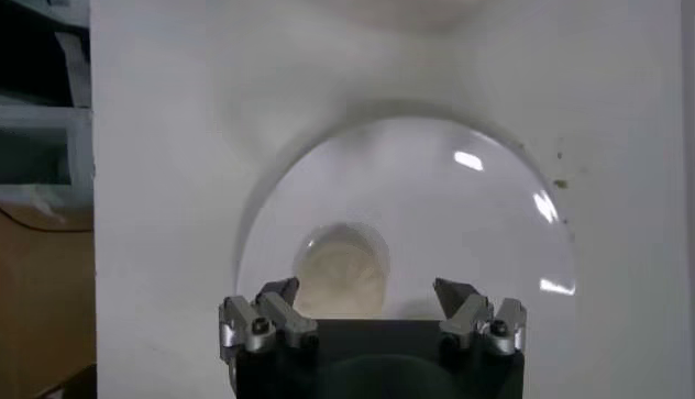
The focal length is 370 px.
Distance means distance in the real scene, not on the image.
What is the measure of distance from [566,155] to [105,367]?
47.7 cm

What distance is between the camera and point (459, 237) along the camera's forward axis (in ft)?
1.140

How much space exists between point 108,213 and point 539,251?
0.399 m

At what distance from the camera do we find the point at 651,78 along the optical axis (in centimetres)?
37.8

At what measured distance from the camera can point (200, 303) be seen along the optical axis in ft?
1.065

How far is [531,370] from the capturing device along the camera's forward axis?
354mm

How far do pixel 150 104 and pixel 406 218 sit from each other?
251 millimetres

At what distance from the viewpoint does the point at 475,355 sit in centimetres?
14.6

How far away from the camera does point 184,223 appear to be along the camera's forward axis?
1.062 ft

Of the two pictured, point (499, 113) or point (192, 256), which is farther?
point (499, 113)

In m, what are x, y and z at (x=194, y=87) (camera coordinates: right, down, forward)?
(-0.137, -0.100, 0.326)

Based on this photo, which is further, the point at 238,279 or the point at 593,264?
the point at 593,264

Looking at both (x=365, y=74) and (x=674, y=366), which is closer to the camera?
(x=365, y=74)

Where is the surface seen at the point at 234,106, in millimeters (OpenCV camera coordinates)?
(-102, -84, 330)

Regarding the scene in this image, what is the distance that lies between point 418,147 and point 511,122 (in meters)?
0.106

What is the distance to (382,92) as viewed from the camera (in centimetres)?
34.5

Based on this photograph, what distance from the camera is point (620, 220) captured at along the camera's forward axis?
37.4 cm

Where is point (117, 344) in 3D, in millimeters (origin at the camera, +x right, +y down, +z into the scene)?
(-201, 127, 316)

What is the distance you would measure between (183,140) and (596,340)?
45.2cm

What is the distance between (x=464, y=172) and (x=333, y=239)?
0.137 metres

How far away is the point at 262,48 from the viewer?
0.333 m
